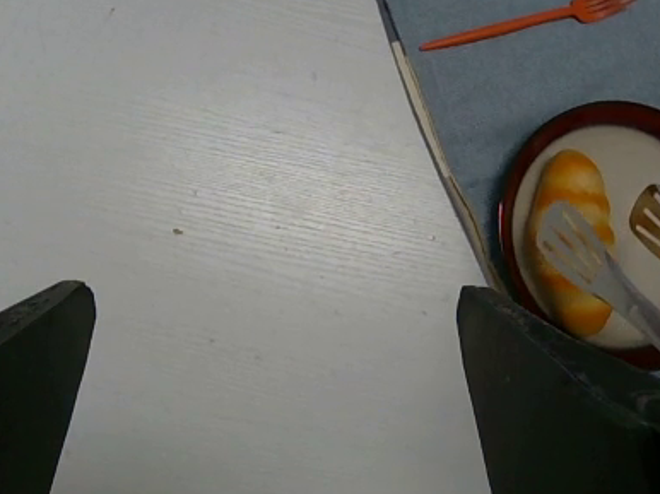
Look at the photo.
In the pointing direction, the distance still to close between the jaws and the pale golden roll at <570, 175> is 25.1 cm.
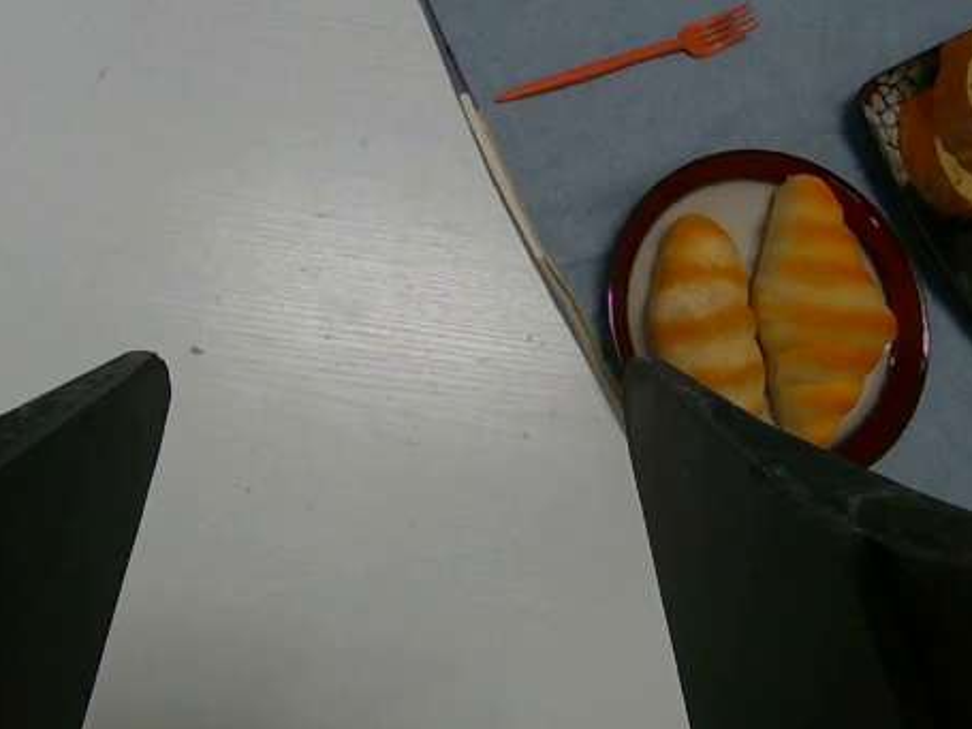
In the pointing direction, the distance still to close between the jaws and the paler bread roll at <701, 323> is 19.0 cm.
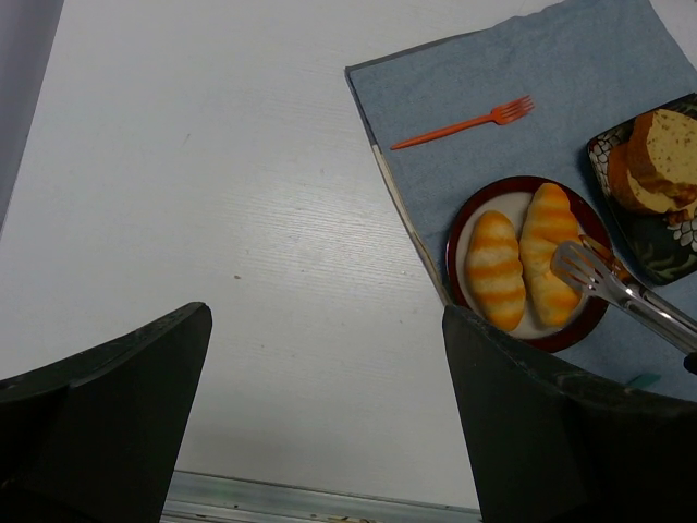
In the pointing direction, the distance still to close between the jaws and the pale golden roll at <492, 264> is 20.8 cm.
